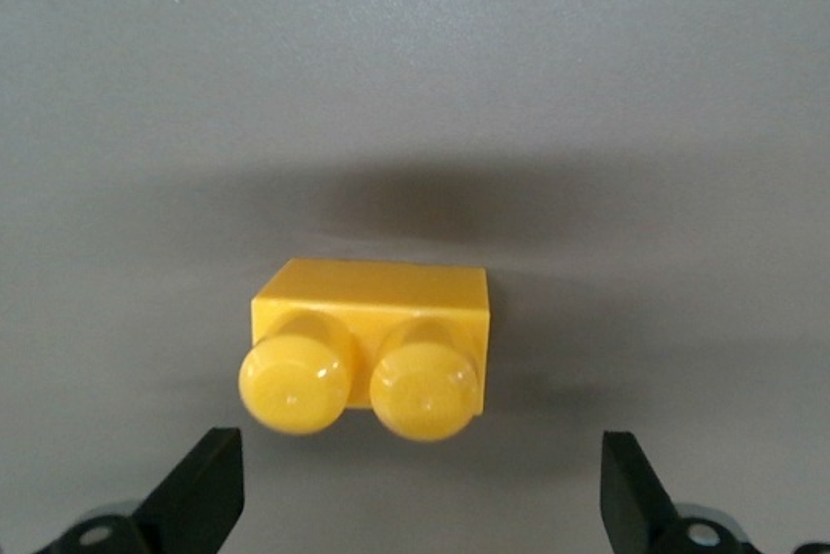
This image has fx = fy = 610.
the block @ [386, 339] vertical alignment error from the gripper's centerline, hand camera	3 cm up
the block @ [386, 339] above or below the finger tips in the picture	above
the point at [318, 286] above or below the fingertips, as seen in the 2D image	above
